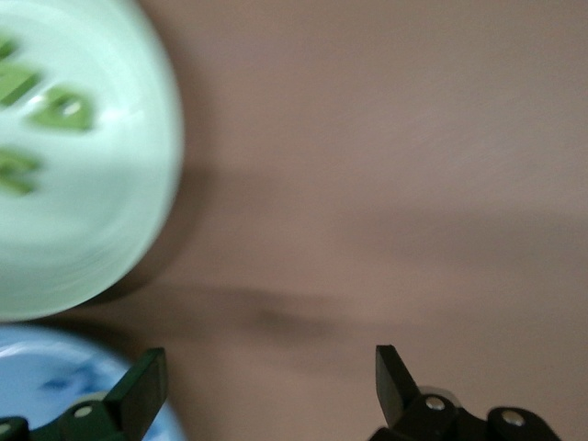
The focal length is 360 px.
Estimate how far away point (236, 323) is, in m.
0.228
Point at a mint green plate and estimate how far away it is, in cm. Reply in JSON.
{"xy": [93, 210], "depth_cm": 21.7}
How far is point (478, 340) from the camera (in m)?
0.226
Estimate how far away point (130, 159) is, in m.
0.210
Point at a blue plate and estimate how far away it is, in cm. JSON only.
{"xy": [51, 367], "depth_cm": 23.2}
